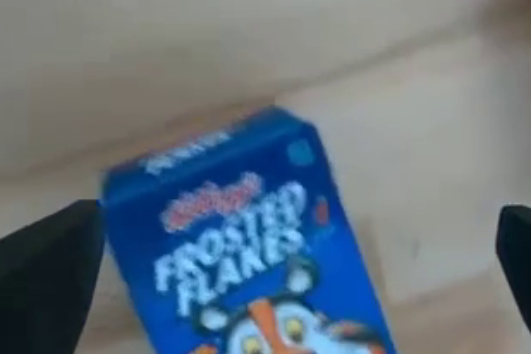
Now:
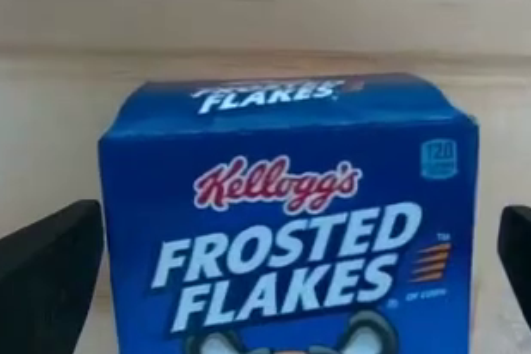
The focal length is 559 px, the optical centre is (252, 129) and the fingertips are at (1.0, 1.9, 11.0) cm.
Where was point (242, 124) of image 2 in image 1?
[179, 172]
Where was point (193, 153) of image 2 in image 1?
[155, 200]
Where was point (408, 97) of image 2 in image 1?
[271, 122]
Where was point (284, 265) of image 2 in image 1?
[234, 248]
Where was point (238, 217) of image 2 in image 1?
[195, 229]
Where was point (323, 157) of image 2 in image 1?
[233, 174]
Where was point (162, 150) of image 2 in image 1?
[137, 204]
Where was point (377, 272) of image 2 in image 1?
[291, 233]
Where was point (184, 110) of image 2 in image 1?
[143, 176]
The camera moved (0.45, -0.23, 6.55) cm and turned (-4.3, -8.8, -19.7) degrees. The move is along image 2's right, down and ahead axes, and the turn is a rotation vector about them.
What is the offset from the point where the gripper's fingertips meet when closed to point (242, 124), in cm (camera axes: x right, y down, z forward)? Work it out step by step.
In image 1: (179, 172)
Lens distortion: small
With the camera's turn undone = (179, 172) rotated by (4.3, 8.8, 19.7) degrees = (261, 118)
Parallax in x = 261 - 242 = 19 px
Pixels from centre = 261 - 252 = 9 px
Depth = (focal length * move right - pixels from centre * move ahead) / parallax = (559 * 0.45 - 9 * 6.55) / 19 = (251.55 - 58.95) / 19 = 192.6 / 19 = 10.1 cm
Right of the camera = (x - centre x) * depth / focal length = (242 - 252) * 10.1 / 559 = -0.2 cm
Down from the camera = (y - centre y) * depth / focal length = (124 - 129) * 10.1 / 559 = -0.1 cm
From the fingertips = (right, down, depth) - fingertips = (-0.2, -0.1, 10.1) - (1.0, 1.9, 11.0) = (-1.2, -2.0, -0.9) cm
Would closing now pinch that exact spot? no
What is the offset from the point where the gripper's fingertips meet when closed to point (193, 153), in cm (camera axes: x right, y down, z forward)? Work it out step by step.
In image 1: (155, 200)
Lens distortion: small
With the camera's turn undone = (155, 200) rotated by (4.3, 8.8, 19.7) degrees = (230, 136)
Parallax in x = 230 - 193 = 37 px
Pixels from centre = 230 - 252 = -22 px
Depth = (focal length * move right - pixels from centre * move ahead) / parallax = (559 * 0.45 - (-22) * 6.55) / 37 = (251.55 - (-144.1)) / 37 = 395.65 / 37 = 10.7 cm
Right of the camera = (x - centre x) * depth / focal length = (193 - 252) * 10.7 / 559 = -1.1 cm
Down from the camera = (y - centre y) * depth / focal length = (153 - 129) * 10.7 / 559 = 0.5 cm
From the fingertips = (right, down, depth) - fingertips = (-1.1, 0.5, 10.7) - (1.0, 1.9, 11.0) = (-2.1, -1.4, -0.3) cm
Would closing now pinch that exact spot? maybe
